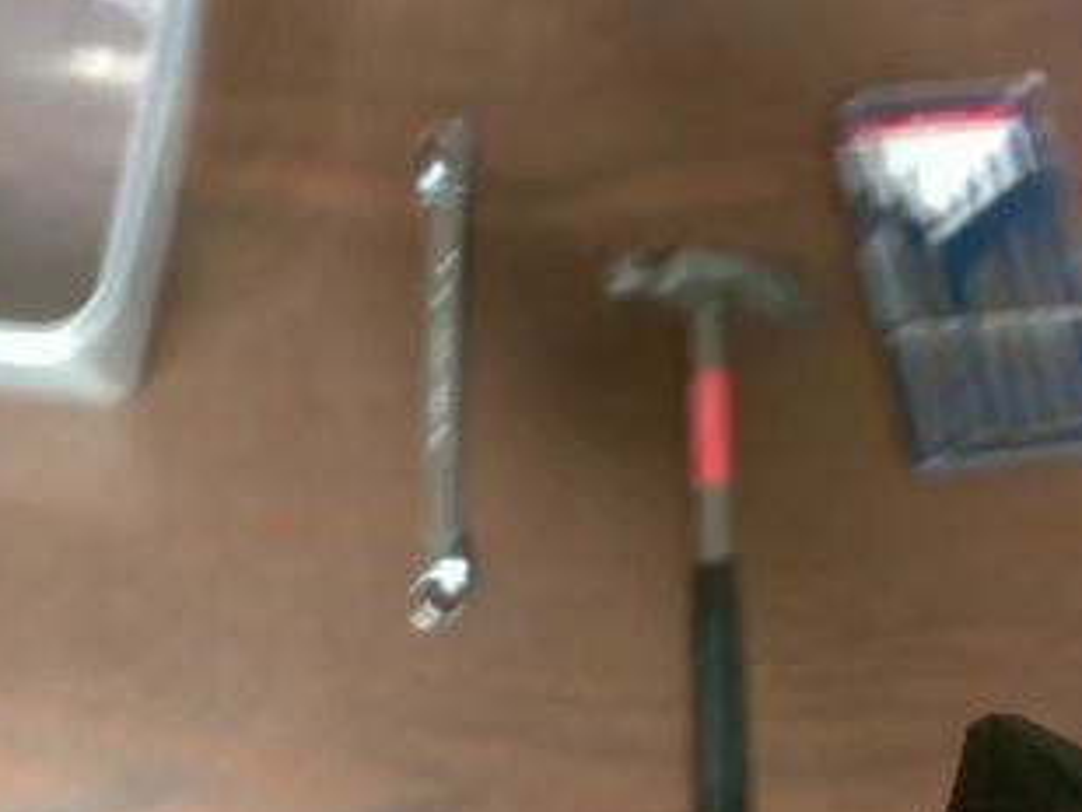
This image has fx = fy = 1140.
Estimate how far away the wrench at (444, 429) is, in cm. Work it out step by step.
Physical size: about 16.9 cm
Endpoints: (444, 124), (444, 624)
Size in pixels = 624 - 124 = 500 px
Distance from the camera = focal length * physical size / size in pixels = 1140 * 16.9 / 500 = 38.5 cm
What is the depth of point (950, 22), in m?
0.414
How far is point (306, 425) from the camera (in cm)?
36.3
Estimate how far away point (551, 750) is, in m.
0.342
